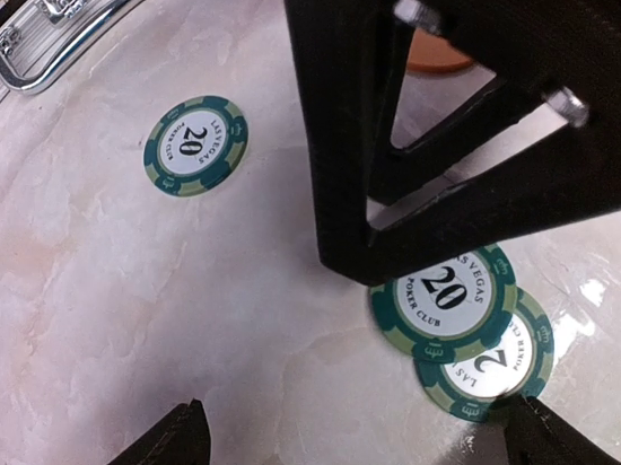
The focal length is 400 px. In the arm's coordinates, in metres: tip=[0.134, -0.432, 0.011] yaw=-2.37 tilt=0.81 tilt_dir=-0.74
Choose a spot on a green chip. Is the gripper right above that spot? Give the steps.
Green chip: pixel (195, 146)
Going straight down, the gripper lands at: (357, 422)
Offset right in the picture ≈ -0.054 m
Offset up in the picture ≈ 0.088 m
Picture right, in the arm's axes = (cos(yaw), sin(yaw)) = (cos(-2.37), sin(-2.37)) = (-0.717, -0.697)
Picture up, in the arm's axes = (-sin(yaw), cos(yaw)) = (0.697, -0.717)
Move = offset right × picture right + offset up × picture up = -0.054 × (-0.717, -0.697) + 0.088 × (0.697, -0.717) = (0.100, -0.025) m
New position = tip + move = (0.134, -0.432) + (0.100, -0.025) = (0.234, -0.457) m
Length of the move = √(0.100² + (-0.025)²) = 0.103 m
Lined up (within 0.02 m)? 0.103 ≥ 0.02, so no
